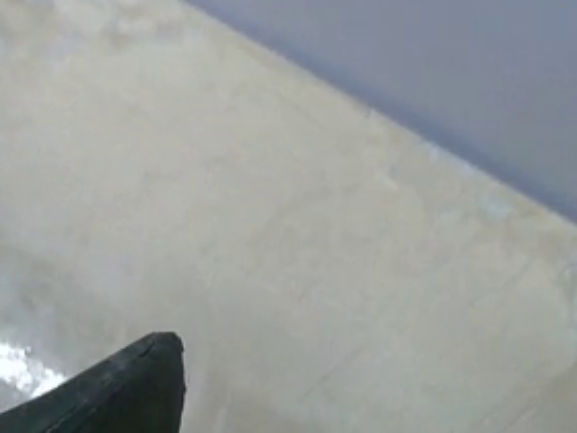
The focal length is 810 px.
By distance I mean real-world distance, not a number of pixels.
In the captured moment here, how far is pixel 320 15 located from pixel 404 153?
0.058 meters

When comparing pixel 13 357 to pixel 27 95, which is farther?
pixel 27 95

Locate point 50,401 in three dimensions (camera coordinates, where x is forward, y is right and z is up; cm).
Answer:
(10.9, -3.1, -2.4)

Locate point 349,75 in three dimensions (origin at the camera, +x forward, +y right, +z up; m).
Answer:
(0.304, 0.023, 0.052)

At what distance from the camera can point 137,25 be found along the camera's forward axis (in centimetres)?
31.7

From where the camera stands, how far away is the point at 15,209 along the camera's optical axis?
0.293 metres

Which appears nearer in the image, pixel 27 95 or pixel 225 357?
pixel 225 357

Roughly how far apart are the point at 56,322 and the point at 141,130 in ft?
0.244

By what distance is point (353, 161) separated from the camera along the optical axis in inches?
11.81

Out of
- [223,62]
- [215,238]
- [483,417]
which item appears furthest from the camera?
[223,62]

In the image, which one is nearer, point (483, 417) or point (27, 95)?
point (483, 417)

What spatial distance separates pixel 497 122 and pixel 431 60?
32 millimetres

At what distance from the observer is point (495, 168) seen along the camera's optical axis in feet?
0.973

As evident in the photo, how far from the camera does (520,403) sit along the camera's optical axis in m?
0.271

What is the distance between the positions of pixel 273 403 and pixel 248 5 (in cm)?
14.5

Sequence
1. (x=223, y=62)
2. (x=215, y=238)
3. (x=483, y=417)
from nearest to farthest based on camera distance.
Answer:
(x=483, y=417) → (x=215, y=238) → (x=223, y=62)

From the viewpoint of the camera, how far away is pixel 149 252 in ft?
0.945

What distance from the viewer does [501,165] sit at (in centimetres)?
29.5

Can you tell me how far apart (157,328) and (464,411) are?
10.8cm

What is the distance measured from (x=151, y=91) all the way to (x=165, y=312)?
83 mm

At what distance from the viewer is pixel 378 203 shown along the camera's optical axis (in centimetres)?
29.5

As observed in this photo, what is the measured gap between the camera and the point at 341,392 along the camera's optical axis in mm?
272

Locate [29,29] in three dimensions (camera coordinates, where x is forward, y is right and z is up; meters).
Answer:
(0.316, -0.095, 0.069)
